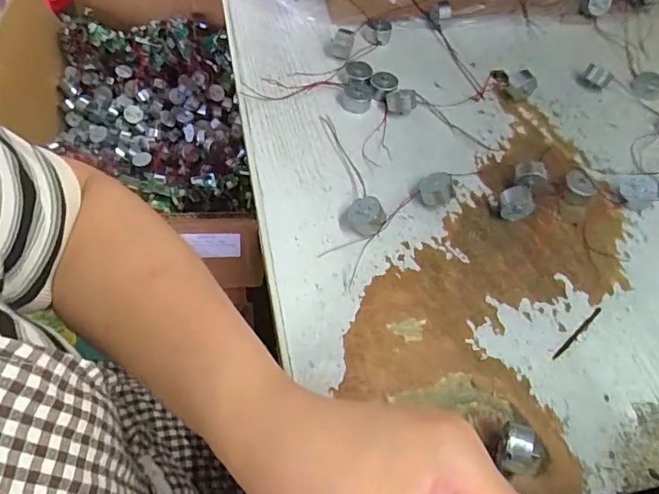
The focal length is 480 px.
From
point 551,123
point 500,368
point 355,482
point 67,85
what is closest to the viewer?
point 355,482

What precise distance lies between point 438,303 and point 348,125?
6.58 inches

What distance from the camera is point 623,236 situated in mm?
346

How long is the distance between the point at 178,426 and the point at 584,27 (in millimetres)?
548

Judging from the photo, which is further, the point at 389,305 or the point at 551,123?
the point at 551,123

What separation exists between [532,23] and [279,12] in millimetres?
250

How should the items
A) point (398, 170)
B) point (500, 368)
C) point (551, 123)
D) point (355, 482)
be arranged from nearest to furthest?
point (355, 482), point (500, 368), point (398, 170), point (551, 123)

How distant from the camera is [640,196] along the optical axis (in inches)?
13.89

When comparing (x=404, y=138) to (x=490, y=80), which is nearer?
(x=404, y=138)

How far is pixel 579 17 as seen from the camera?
1.619 feet

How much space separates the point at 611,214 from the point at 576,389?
0.471 feet

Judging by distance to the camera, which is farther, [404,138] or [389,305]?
[404,138]

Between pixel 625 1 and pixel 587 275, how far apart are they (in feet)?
1.15

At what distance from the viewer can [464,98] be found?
41.7 centimetres

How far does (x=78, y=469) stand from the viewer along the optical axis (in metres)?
0.20

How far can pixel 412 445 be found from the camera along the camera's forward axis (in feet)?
0.54

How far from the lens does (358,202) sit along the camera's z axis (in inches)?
13.02

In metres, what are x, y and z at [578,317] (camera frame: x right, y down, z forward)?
(0.159, 0.045, 0.309)

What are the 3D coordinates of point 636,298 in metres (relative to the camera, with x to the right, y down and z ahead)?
(0.202, 0.034, 0.319)

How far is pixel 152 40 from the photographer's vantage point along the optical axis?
2.294 ft

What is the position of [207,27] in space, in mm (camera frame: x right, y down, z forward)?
(-184, -332, 731)

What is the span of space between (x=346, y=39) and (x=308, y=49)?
3.9cm

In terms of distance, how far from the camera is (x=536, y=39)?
1.533 ft
